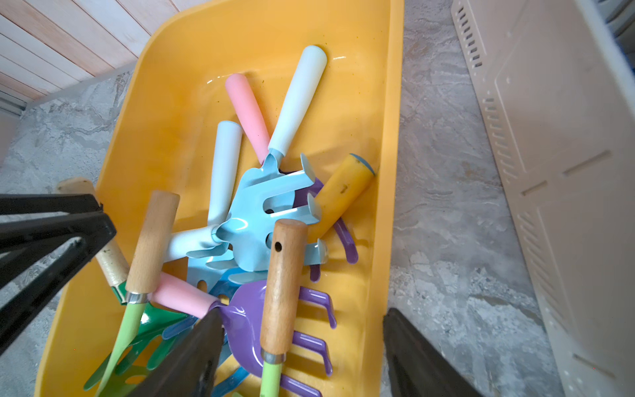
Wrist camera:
wrist-cam TCP alignment to the yellow handle at (354, 175)	right 0.03 m; up 0.03 m
L/R offset from the jaws to the pink handle at (175, 294)	left 0.10 m
the pink handle at (175, 294) forward separation from fingertips along the gripper's pointing direction	0.06 m
fingertip distance (the wooden handle at (278, 263))	0.03 m
depth at the yellow handle at (354, 175)	0.16 m
